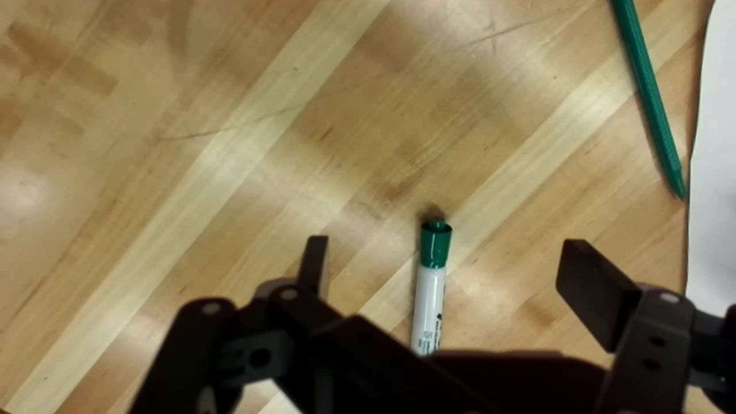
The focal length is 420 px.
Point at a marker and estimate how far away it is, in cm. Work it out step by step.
Pixel: (429, 299)
Endpoints: (415, 284), (444, 287)
Apparent span = √((444 - 415)² + (287 - 284)²) = 29 px
Physical span ≈ 1.8 cm
Distance = focal length · physical span / apparent span = 420 · 1.8 / 29 = 26.1 cm
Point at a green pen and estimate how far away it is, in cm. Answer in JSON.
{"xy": [650, 98], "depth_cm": 22.7}
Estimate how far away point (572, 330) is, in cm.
28.6
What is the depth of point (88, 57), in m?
0.211
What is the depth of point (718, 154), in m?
0.245
